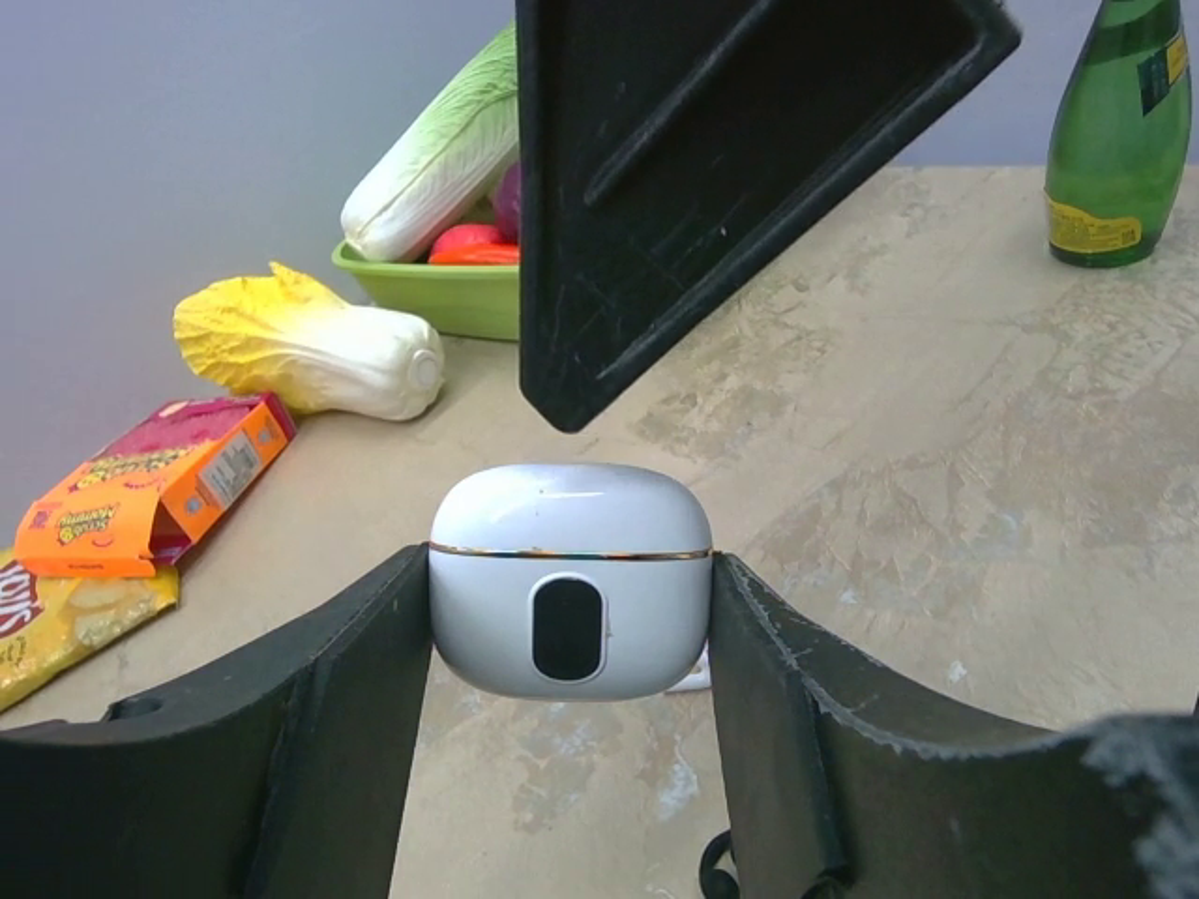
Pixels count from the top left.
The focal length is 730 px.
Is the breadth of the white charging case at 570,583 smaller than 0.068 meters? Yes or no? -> Yes
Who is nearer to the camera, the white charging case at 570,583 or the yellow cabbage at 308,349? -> Pretty sure it's the white charging case.
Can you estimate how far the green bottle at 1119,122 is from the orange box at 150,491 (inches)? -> Somewhere around 23.9 inches.
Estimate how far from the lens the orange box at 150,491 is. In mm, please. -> The orange box at 150,491 sits about 456 millimeters away.
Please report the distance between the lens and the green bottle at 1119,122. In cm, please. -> 39.6 centimeters from the camera.
